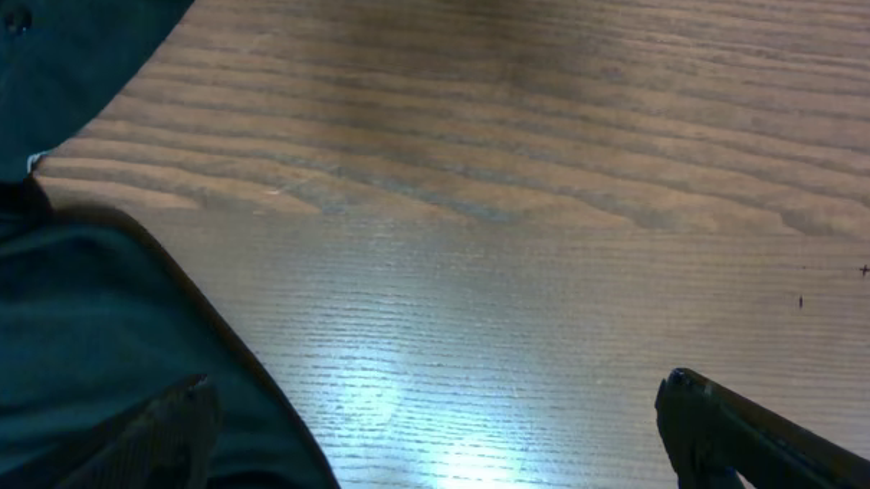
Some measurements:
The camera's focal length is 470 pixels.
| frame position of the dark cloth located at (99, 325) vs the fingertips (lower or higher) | higher |
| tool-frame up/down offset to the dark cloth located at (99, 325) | down: 0.068 m |
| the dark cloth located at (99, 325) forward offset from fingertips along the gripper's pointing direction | 0.110 m |
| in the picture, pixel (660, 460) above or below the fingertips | below |
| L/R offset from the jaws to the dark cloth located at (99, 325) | left: 0.165 m |
